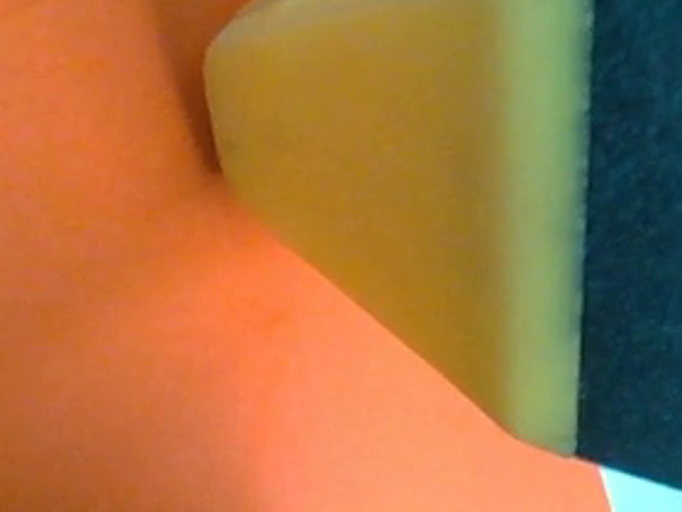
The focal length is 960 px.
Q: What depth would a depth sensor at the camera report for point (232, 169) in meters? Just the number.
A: 0.086
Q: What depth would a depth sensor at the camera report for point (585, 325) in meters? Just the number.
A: 0.061
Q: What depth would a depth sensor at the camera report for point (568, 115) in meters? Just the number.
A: 0.054
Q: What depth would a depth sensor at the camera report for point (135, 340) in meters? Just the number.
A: 0.084
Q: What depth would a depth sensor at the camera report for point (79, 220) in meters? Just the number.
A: 0.080
